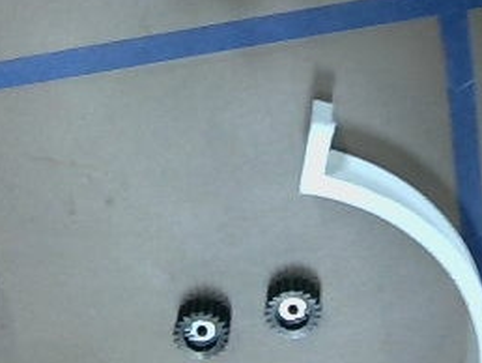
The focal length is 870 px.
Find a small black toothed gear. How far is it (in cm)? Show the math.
Position in the image: (294, 292)
Endpoints: (292, 272), (292, 337)
Size in the image = 337 - 272 = 65 px
Real size: about 2.6 cm
Depth = focal length * real size / size in the image = 870 * 2.6 / 65 = 34.8 cm
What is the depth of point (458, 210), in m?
0.323
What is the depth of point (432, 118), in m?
0.312
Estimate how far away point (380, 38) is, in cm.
30.2
